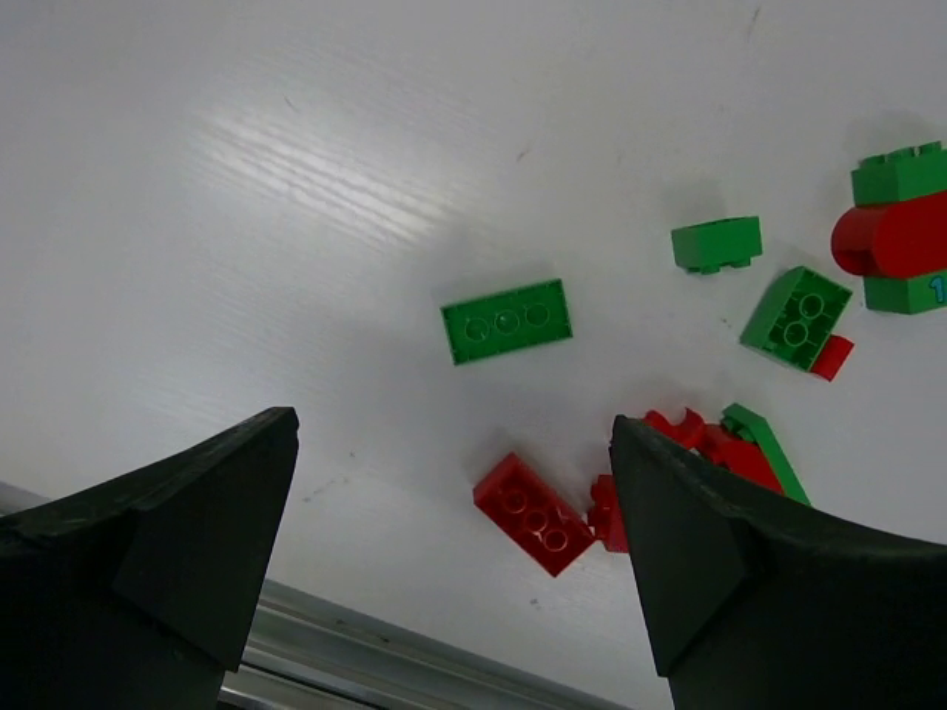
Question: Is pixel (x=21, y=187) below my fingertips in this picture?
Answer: No.

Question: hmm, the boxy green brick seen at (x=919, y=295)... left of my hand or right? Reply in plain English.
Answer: Horizontally, the boxy green brick seen at (x=919, y=295) is offset from the gripper to the right.

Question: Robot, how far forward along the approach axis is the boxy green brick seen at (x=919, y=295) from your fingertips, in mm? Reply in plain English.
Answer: Looking down the gripper's axis, the fingertips are behind the boxy green brick seen at (x=919, y=295) by 128mm.

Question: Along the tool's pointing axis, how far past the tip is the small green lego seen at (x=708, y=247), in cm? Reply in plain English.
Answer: To be level with the small green lego seen at (x=708, y=247), the gripper must still advance 13.7cm.

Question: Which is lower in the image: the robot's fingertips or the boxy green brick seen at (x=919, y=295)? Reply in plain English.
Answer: The robot's fingertips are lower in the image.

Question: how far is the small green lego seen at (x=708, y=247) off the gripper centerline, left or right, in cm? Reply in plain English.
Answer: Seen from the wrist camera, the small green lego seen at (x=708, y=247) is offset from the fingertips by 11.7cm to the right.

